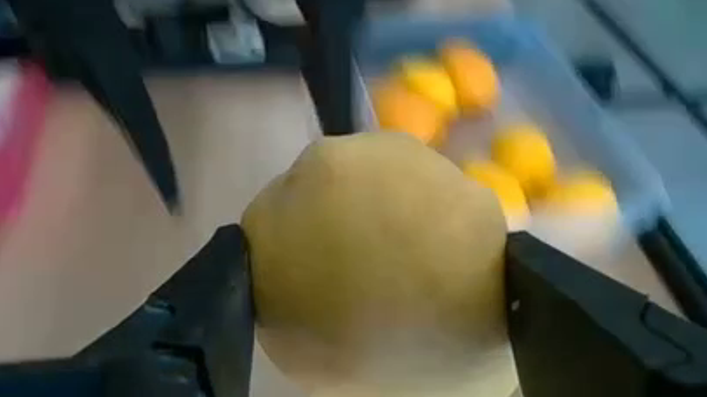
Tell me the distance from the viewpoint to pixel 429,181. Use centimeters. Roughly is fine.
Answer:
10 cm.
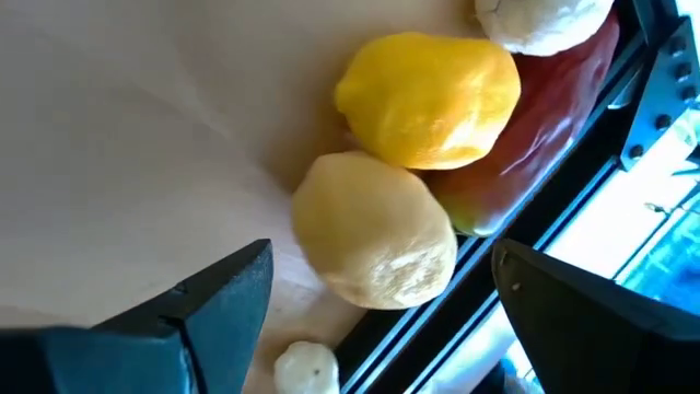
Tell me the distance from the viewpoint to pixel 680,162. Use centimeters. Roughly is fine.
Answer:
28 cm.
